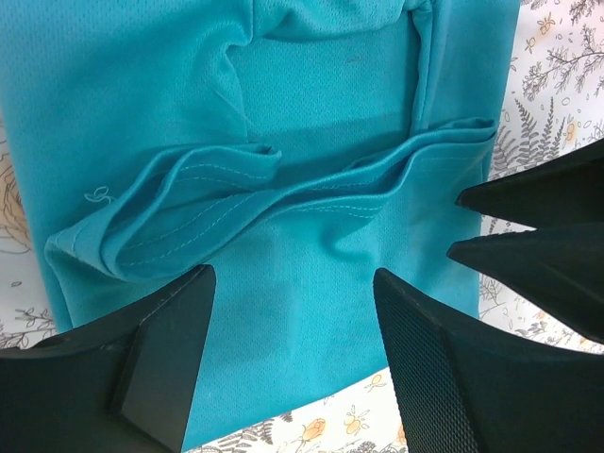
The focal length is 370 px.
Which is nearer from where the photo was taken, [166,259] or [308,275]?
[166,259]

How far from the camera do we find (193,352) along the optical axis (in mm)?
122

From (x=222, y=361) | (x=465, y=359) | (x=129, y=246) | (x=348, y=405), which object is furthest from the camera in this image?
(x=348, y=405)

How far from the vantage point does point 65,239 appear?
123 mm

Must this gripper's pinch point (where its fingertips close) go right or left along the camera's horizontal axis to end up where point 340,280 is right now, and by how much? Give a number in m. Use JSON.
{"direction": "right", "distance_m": 0.027}

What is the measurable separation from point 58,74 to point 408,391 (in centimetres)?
14.0

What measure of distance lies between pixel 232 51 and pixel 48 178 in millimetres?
83

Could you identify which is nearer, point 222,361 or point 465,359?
point 465,359

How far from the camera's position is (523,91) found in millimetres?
251

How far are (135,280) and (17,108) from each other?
6.6cm

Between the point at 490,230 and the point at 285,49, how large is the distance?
0.21 m

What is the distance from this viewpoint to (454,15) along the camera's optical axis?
189 millimetres

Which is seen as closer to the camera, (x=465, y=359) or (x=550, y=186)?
(x=465, y=359)

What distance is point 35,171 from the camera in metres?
0.12

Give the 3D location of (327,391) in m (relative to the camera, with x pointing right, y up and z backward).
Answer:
(0.020, -0.096, -0.219)

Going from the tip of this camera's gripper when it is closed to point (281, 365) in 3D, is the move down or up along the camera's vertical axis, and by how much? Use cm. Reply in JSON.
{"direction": "down", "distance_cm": 5.5}

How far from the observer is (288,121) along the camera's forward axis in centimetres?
17.2

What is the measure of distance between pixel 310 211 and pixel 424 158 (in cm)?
7.1

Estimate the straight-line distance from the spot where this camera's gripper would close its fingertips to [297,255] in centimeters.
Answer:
4.1

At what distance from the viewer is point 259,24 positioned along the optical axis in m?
0.14

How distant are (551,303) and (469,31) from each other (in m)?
0.15

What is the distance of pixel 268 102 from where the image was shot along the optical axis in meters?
0.17

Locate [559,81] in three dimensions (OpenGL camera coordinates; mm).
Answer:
(193, 108, -266)

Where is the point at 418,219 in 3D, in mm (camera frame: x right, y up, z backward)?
(74, 6, -221)

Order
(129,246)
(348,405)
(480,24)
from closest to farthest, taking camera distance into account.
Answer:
(129,246)
(480,24)
(348,405)

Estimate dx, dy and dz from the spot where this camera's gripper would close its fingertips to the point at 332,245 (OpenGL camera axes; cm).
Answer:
(2.2, 1.0, -4.8)

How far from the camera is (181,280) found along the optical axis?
0.12m
